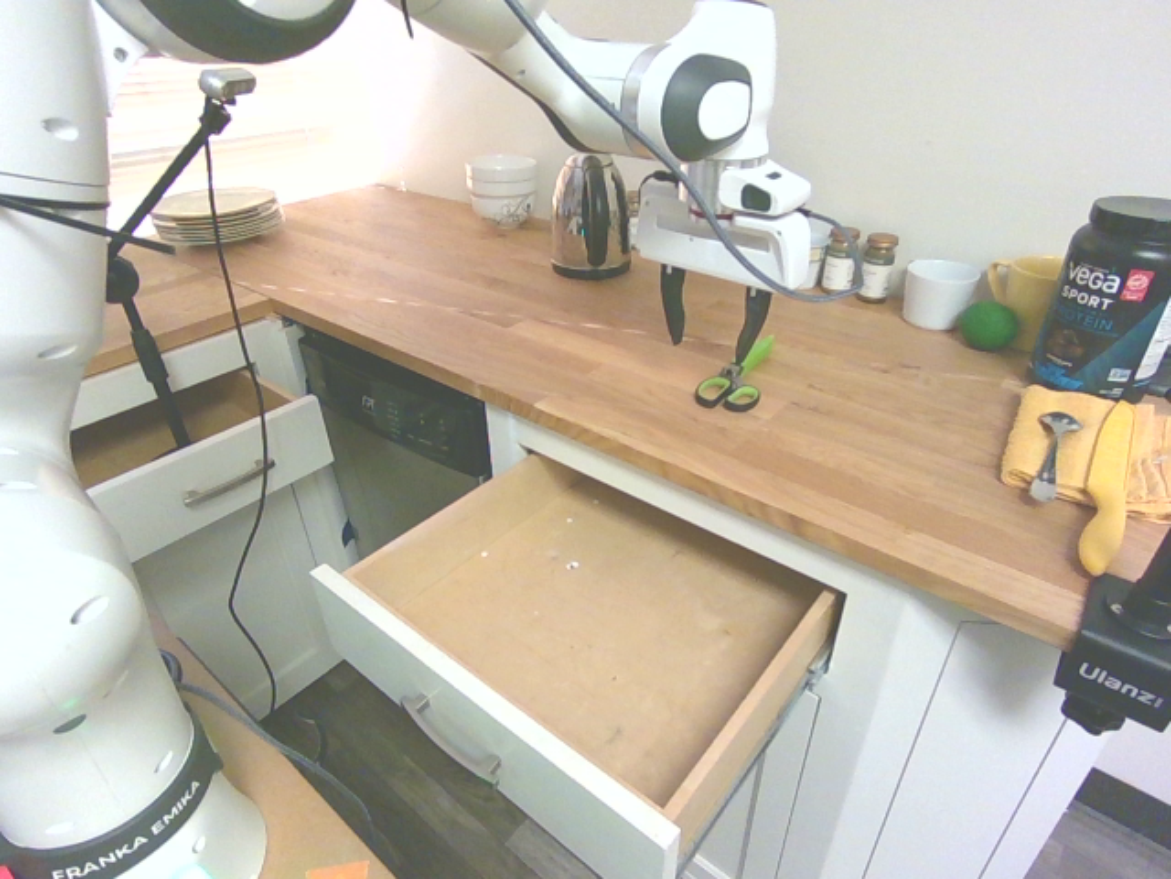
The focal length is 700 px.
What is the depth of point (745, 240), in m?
0.699
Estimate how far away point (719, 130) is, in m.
0.588
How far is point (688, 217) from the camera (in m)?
0.729
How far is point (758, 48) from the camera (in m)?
0.605
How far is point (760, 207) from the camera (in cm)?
65.4
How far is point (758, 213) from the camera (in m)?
0.658
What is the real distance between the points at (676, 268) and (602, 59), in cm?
23.7
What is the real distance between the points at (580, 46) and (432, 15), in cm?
23.0
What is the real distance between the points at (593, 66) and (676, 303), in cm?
27.1
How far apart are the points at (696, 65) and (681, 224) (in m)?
0.199
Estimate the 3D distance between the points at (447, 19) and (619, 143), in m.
0.224
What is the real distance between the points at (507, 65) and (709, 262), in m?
0.282
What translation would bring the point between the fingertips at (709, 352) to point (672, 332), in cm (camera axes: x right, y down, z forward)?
-4.1, -2.5, 1.1
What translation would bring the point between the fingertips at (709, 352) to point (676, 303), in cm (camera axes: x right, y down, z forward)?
-4.0, -5.5, -1.2
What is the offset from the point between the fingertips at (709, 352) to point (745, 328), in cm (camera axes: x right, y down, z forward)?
2.8, -1.8, -6.1
